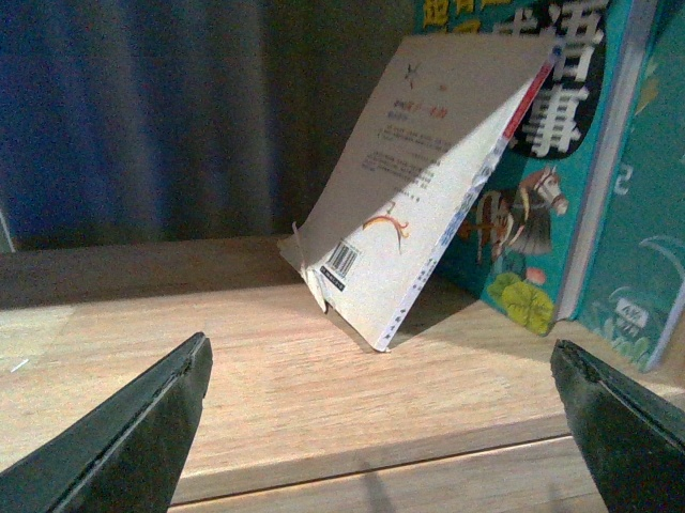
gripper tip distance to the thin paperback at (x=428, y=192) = 6.9 in
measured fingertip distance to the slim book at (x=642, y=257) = 8.2 in
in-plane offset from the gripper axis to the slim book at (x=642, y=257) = right: 6.3 in and down: 1.8 in
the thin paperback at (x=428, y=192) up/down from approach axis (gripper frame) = down: 0.9 in
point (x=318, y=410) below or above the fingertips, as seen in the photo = below
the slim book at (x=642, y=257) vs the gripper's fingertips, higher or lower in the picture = higher
